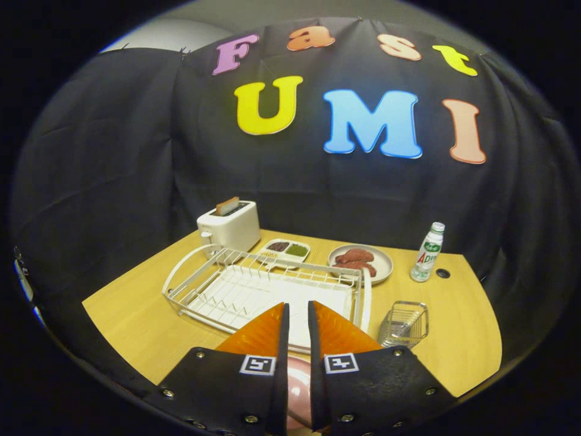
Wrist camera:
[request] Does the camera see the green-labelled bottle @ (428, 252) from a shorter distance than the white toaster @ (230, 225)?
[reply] yes
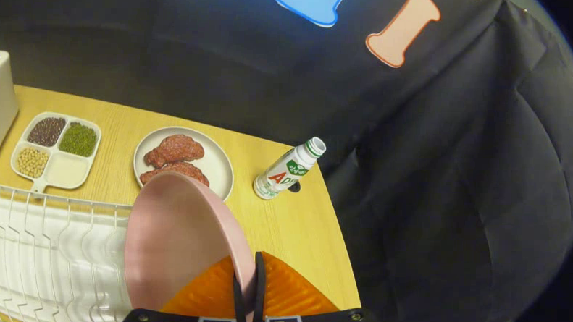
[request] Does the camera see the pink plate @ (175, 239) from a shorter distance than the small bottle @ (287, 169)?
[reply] yes
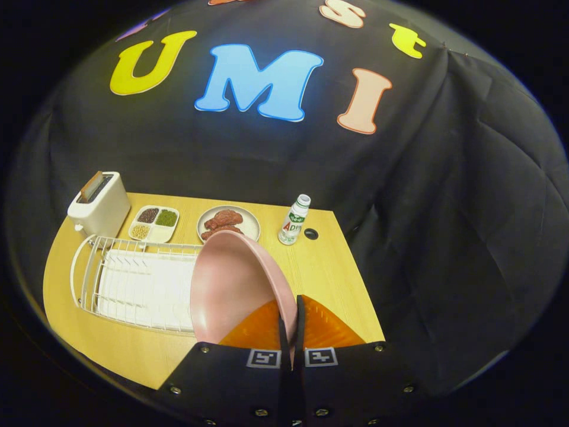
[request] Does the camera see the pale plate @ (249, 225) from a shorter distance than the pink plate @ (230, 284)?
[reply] no
